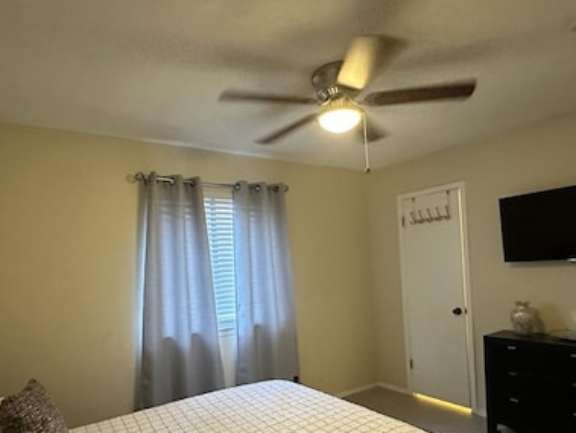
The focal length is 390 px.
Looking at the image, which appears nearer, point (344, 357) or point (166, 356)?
point (166, 356)

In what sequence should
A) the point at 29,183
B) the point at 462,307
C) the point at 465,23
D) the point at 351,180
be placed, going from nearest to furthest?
1. the point at 465,23
2. the point at 29,183
3. the point at 462,307
4. the point at 351,180

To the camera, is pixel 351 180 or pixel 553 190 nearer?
pixel 553 190

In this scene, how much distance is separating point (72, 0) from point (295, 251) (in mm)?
2853

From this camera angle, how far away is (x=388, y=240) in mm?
4455

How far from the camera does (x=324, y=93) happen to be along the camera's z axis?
225cm

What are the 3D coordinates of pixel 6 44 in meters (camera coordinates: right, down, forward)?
(-1.29, -0.76, 1.82)

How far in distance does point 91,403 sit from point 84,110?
2065 millimetres

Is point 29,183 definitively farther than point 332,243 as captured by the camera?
No

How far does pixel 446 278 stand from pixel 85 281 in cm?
327

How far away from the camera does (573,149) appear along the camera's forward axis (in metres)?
3.15

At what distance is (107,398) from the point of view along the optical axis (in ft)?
8.86

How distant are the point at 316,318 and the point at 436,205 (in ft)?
5.43

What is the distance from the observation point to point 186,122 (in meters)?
2.85

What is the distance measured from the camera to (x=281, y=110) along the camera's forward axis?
107 inches

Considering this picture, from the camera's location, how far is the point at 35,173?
8.82 ft

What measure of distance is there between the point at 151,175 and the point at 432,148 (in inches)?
103

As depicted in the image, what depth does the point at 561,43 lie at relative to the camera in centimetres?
217

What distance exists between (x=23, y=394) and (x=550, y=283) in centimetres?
364

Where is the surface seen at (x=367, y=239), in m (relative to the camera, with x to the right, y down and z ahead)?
(0.91, 0.31, 4.64)

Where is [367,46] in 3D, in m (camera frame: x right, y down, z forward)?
(0.34, -0.73, 1.86)

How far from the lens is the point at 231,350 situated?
11.3 ft

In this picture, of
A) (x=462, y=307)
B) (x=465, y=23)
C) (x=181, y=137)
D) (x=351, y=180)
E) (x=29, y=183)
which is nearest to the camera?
(x=465, y=23)
